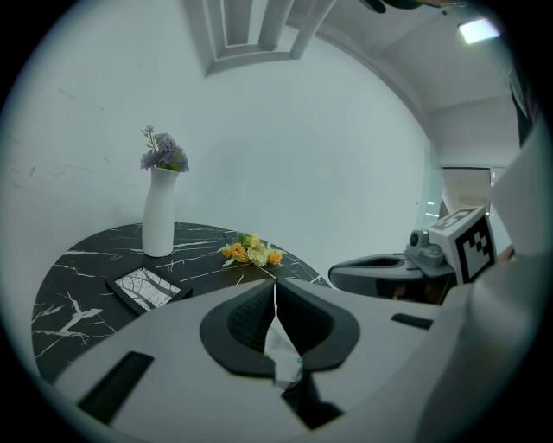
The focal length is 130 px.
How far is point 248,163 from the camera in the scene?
0.672m

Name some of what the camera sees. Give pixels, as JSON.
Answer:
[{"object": "pack", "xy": [282, 348]}]

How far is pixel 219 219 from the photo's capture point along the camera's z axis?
693mm

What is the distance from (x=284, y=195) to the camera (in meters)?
0.740

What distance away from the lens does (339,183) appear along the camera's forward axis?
2.614 ft

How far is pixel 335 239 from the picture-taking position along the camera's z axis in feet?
2.835

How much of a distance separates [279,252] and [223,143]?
63.1cm

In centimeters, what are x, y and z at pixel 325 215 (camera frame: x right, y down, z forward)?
(32.7, -1.6, 81.5)

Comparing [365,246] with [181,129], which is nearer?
[181,129]

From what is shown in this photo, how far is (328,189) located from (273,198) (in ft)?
1.197

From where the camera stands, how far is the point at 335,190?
2.622 ft

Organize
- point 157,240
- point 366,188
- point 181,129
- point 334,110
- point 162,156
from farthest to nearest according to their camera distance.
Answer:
1. point 366,188
2. point 334,110
3. point 181,129
4. point 157,240
5. point 162,156

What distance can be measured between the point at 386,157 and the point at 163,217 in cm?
147.2

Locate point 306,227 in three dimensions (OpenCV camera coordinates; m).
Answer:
(0.196, 0.060, 0.802)

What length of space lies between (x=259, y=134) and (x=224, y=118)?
0.226 metres

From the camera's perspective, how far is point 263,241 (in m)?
0.707

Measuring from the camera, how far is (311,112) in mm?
677
